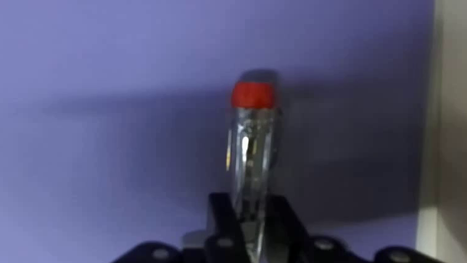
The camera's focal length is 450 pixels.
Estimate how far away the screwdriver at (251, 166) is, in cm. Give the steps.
Actual span ~ 1.7 cm
Edges: (226, 165), (271, 168)
Span in the image = sqrt((271 - 226)**2 + (168 - 165)**2) = 45 px
Depth = focal length * actual span / span in the image = 450 * 1.7 / 45 = 17.0 cm
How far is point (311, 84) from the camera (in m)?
0.17
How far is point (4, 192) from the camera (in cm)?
18.5
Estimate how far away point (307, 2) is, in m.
0.16
